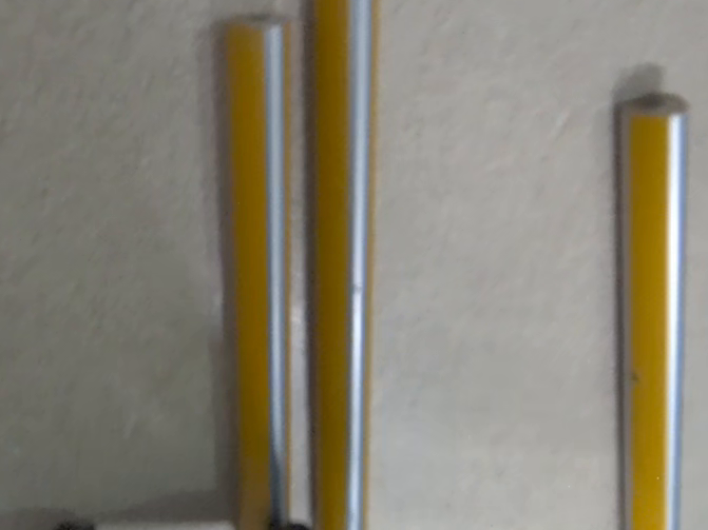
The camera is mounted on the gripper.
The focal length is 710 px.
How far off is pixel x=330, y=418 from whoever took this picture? 101 millimeters
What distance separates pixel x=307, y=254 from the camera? 90 millimeters
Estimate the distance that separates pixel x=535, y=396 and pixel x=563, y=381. 5 millimeters
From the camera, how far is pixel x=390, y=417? 106 millimeters
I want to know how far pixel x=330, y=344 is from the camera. 96 millimeters
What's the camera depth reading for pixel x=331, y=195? 87 millimeters
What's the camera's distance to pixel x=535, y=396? 114 millimeters
